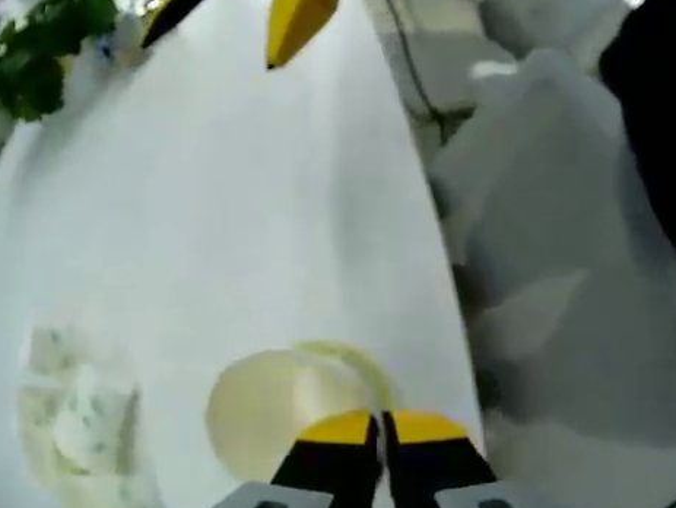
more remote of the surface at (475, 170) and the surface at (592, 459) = surface at (475, 170)
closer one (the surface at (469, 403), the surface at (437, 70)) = surface at (469, 403)
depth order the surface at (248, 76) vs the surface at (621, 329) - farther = surface at (248, 76)
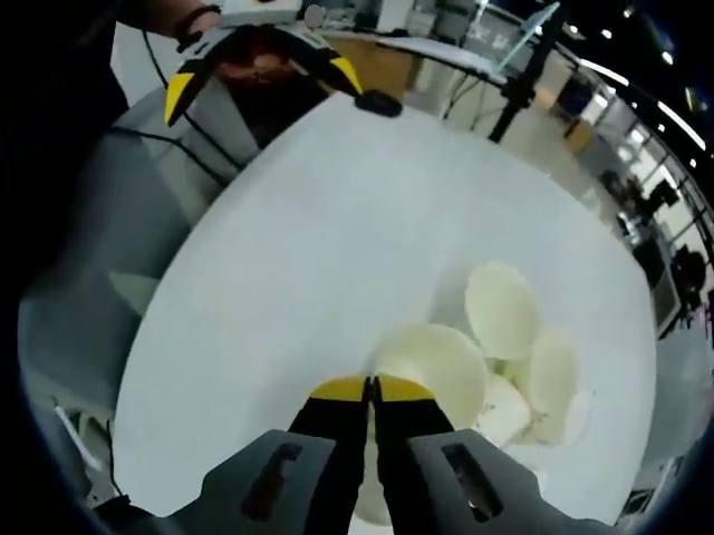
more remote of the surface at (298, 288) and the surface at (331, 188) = surface at (331, 188)
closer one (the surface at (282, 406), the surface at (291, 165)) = surface at (282, 406)
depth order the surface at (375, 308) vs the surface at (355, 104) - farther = surface at (355, 104)
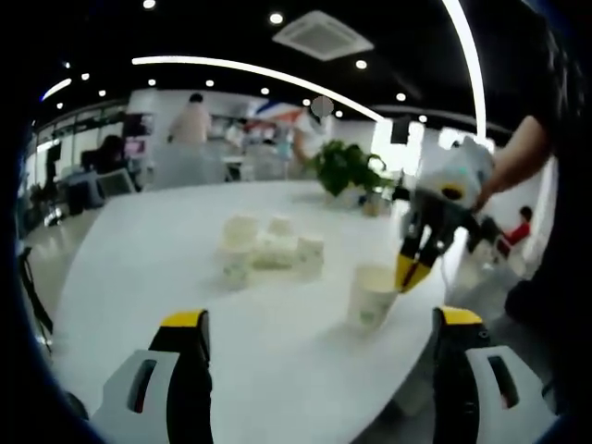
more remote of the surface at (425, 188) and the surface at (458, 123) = surface at (458, 123)
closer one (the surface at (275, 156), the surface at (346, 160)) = surface at (346, 160)
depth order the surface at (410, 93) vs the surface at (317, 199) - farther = surface at (410, 93)
